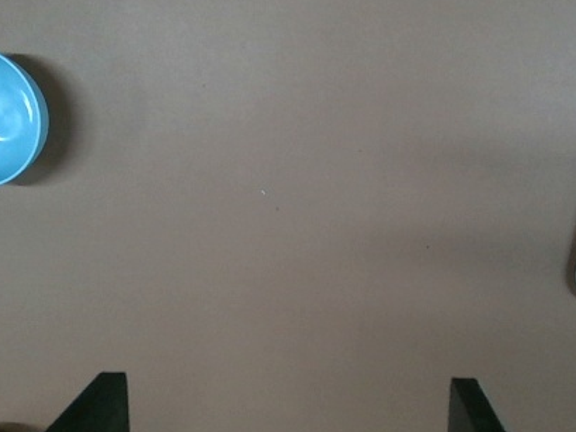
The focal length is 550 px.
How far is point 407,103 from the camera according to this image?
1.807 feet

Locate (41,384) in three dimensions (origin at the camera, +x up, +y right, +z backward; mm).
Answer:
(-193, -280, -645)

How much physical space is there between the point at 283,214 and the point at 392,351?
196 mm

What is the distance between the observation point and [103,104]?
1.883 feet

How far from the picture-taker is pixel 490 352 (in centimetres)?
59.9

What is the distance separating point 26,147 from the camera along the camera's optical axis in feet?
1.857

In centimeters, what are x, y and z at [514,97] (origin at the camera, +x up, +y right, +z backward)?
(12.1, 23.3, -54.2)

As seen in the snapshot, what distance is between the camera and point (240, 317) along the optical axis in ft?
2.006

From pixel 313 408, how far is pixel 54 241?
13.47 inches

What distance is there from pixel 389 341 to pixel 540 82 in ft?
1.046

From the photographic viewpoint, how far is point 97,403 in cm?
13.6

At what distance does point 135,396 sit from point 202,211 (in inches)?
9.10

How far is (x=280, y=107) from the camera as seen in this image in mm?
561

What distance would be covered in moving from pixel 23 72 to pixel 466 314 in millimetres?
510

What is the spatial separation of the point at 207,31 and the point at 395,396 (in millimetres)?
445

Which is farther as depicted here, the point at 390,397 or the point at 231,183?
the point at 390,397

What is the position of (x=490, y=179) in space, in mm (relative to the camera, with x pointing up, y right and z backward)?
(38, 213, -560)

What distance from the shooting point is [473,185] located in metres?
0.563

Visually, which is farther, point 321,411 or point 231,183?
point 321,411

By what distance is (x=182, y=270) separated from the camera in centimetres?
60.5

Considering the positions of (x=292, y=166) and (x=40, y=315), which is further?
(x=40, y=315)
